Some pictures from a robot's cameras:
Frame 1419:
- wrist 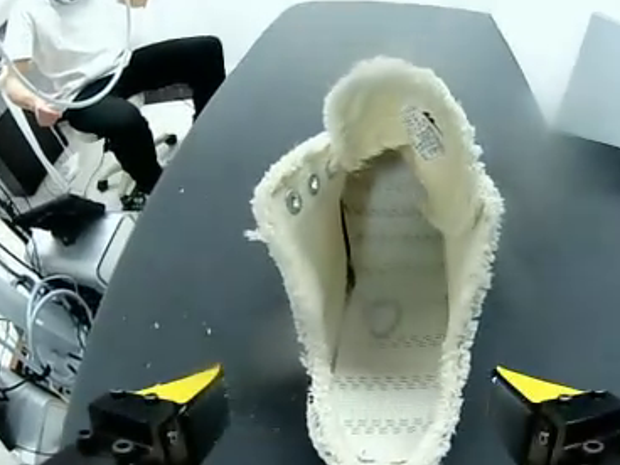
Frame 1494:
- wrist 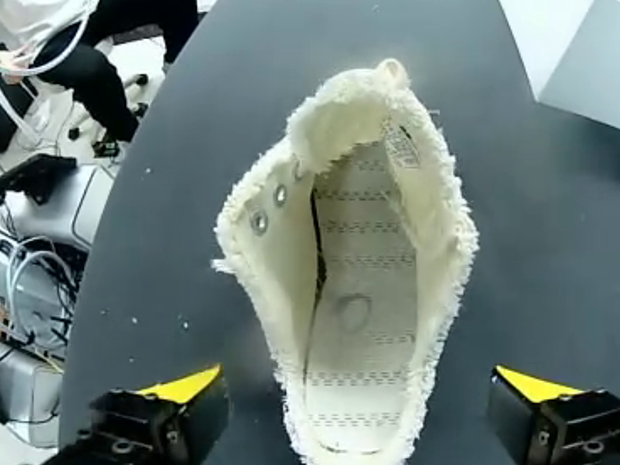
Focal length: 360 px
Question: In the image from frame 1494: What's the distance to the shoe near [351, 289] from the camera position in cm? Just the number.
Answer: 21.4

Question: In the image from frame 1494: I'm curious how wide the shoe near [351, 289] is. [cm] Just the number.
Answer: 9.6

